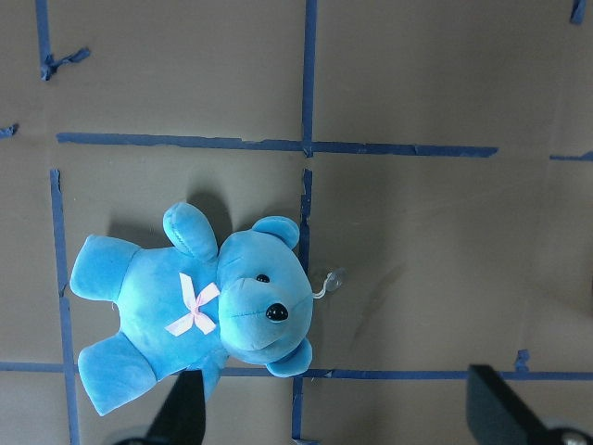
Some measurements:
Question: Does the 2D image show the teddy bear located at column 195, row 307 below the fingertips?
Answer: No.

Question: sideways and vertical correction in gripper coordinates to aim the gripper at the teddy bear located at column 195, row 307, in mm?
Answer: It's 105 millimetres to the left and 40 millimetres down.

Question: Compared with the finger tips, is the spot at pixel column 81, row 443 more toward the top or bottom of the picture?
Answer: The spot at pixel column 81, row 443 is nearer the bottom of the picture than the finger tips.

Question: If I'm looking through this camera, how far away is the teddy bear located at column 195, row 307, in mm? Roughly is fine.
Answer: 378 millimetres from the camera.

